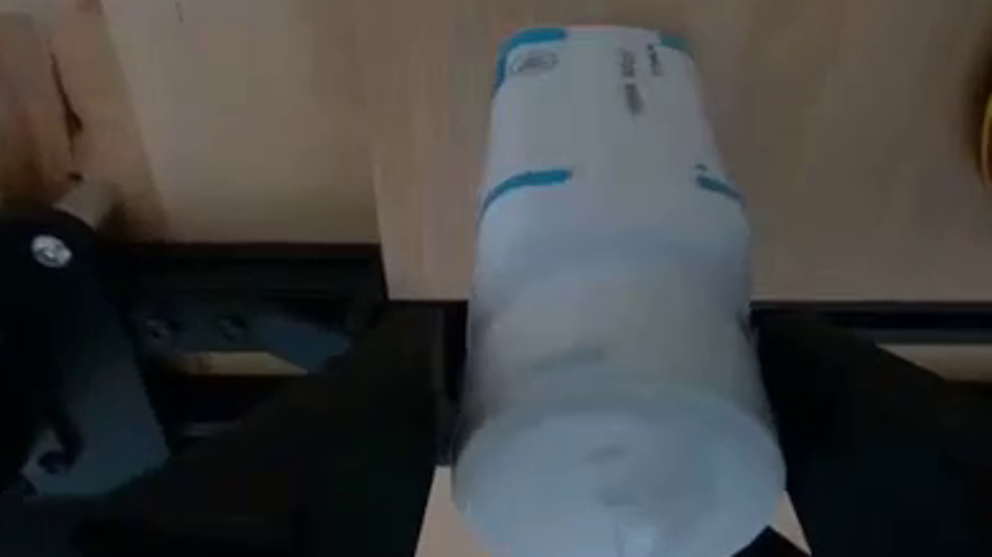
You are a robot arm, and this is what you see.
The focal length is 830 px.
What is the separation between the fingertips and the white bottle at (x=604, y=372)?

22 millimeters.

